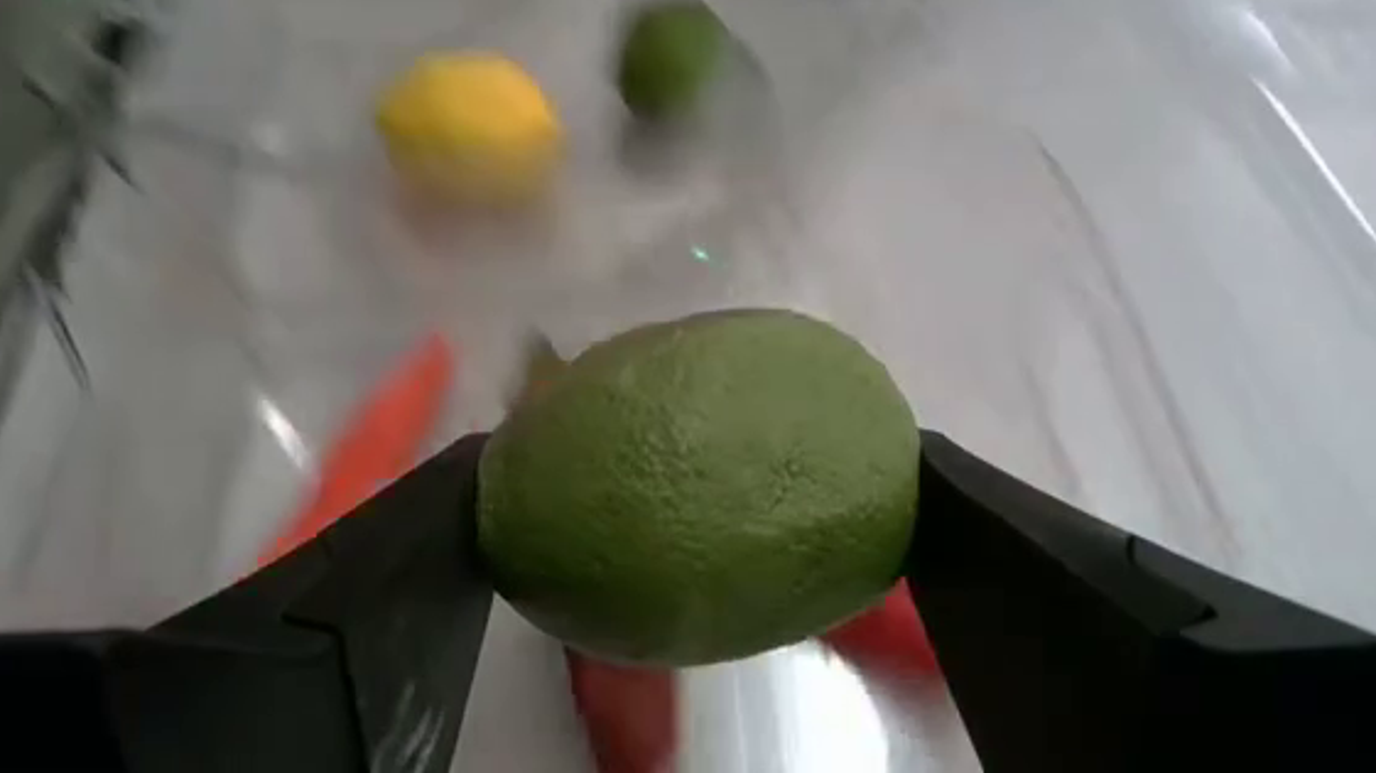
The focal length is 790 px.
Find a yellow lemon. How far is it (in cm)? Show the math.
Pixel: (467, 114)
Edge pixels: (381, 128), (560, 128)
Size in the image = 560 - 381 = 179 px
Real size ≈ 7.2 cm
Distance from the camera = focal length * real size / size in the image = 790 * 7.2 / 179 = 31.8 cm
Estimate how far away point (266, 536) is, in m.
0.257
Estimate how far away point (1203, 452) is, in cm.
27.9
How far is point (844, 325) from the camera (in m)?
0.304
